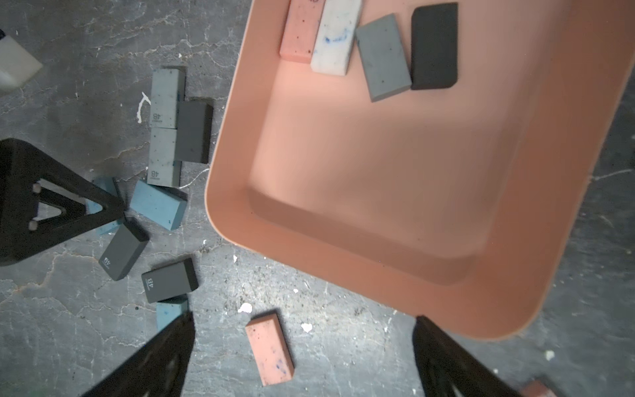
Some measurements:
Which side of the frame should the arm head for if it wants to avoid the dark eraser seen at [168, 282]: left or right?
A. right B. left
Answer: A. right
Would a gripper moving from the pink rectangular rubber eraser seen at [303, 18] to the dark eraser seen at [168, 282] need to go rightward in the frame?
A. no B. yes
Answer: A. no
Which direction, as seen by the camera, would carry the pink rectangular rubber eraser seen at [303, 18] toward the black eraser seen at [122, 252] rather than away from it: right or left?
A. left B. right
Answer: A. left
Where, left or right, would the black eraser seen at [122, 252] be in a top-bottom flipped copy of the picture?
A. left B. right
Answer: A. left
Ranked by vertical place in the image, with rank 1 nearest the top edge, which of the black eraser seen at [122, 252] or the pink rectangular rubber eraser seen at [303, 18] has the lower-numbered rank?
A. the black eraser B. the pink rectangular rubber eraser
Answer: B. the pink rectangular rubber eraser
